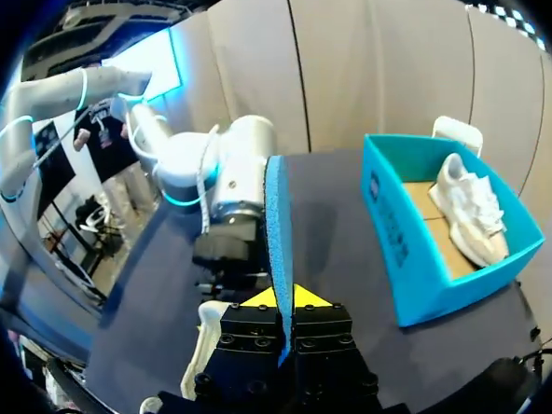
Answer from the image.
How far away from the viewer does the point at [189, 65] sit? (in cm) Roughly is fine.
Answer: 131 centimetres
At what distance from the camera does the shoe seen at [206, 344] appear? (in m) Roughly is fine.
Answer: 0.18 metres
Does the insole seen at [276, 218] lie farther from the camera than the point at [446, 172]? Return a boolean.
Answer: false
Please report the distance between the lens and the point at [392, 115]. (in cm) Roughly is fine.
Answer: 125 centimetres
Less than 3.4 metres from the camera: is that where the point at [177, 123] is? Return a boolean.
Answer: true
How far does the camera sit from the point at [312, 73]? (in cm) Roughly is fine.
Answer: 110 centimetres
